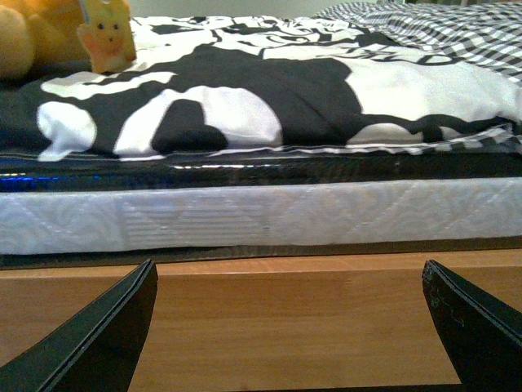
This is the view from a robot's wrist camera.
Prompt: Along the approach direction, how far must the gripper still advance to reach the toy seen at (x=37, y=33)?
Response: Around 9.9 inches

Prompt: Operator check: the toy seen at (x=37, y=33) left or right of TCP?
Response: Left

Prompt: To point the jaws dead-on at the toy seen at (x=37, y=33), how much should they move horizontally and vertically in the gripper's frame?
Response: Left: 8.4 inches, up: 2.1 inches

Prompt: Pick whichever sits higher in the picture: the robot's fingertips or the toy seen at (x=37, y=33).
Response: The toy seen at (x=37, y=33)

